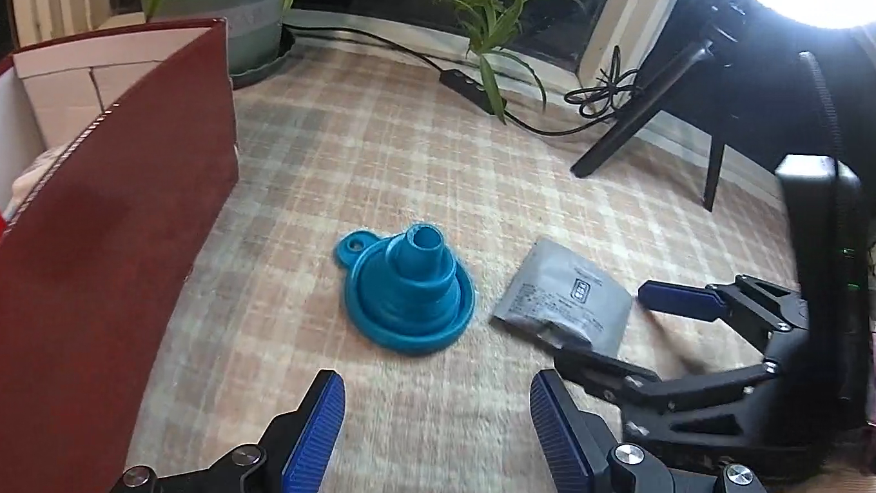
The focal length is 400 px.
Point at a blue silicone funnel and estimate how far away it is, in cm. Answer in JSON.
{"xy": [407, 290], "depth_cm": 16.5}
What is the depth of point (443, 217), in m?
0.230
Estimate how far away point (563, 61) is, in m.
0.385
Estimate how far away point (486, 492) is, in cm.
14.4
